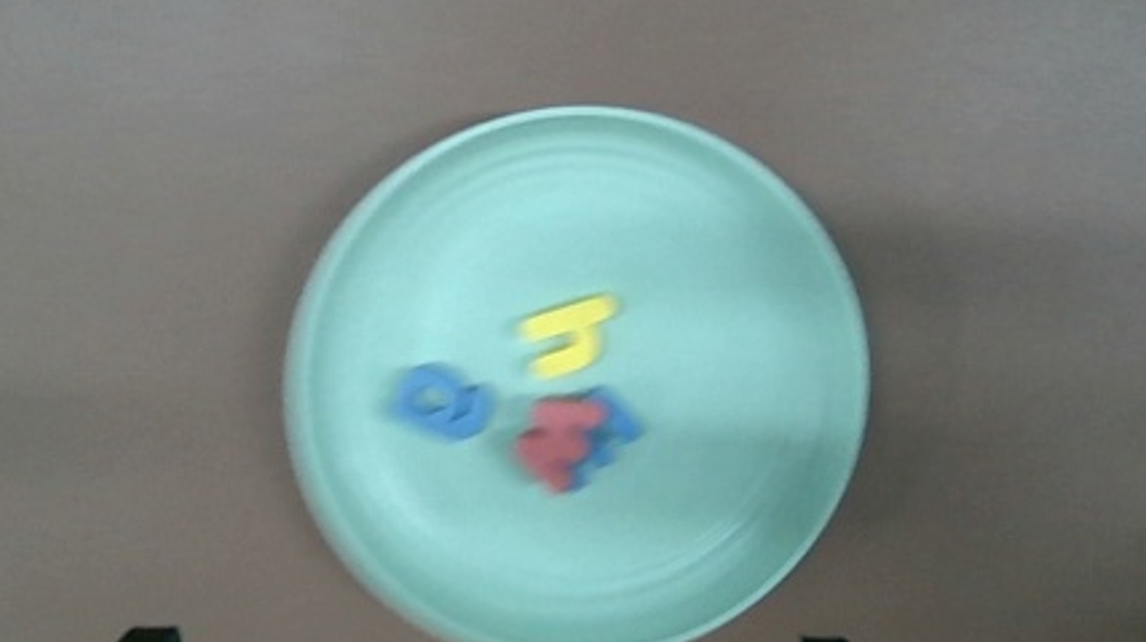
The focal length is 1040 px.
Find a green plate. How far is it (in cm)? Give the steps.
Pixel: (737, 357)
Edge pixels: (285, 386), (866, 386)
Size in pixels = 866 − 285 = 581 px
Actual size ≈ 20.2 cm
Depth = focal length × actual size ÷ size in pixels = 1040 × 20.2 ÷ 581 = 36.2 cm
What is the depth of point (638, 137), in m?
0.354
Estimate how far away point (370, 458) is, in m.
0.380
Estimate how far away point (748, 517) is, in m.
0.387
